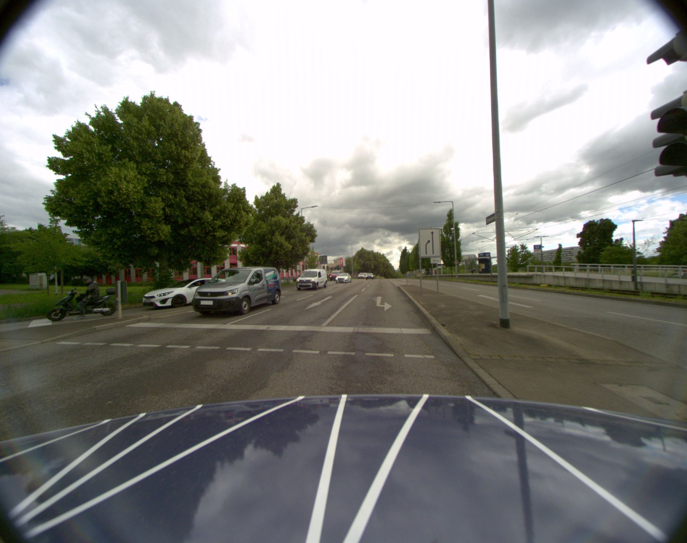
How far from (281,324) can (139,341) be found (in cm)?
353

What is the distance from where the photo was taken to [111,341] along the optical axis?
620 cm

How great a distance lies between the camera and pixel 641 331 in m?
6.18

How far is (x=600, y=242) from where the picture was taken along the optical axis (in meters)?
45.1

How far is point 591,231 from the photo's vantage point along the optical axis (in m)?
46.4

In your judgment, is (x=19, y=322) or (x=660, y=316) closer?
(x=660, y=316)

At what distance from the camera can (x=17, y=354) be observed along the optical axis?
17.0 ft

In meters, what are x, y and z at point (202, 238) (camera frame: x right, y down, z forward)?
(-8.81, -2.22, 14.94)

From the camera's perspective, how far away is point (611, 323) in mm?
7021

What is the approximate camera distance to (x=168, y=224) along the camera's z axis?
14.8 metres

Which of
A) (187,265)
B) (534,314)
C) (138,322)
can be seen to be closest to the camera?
(138,322)

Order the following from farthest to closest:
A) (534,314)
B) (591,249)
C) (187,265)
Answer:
(591,249), (187,265), (534,314)

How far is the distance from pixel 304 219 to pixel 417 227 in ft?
64.5

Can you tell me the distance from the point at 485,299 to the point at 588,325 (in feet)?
19.7

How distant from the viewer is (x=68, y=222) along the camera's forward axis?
12.3 metres

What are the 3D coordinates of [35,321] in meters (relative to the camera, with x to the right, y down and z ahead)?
(-12.88, 1.97, 10.05)

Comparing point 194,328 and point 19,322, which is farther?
point 19,322

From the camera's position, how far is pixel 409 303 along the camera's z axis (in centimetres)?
1125

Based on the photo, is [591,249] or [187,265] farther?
[591,249]

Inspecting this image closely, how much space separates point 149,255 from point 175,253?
1397 millimetres

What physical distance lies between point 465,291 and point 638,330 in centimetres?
1166

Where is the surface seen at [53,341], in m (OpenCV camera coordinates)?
(-7.19, 1.65, 5.95)

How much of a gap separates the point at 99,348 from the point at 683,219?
55004 mm
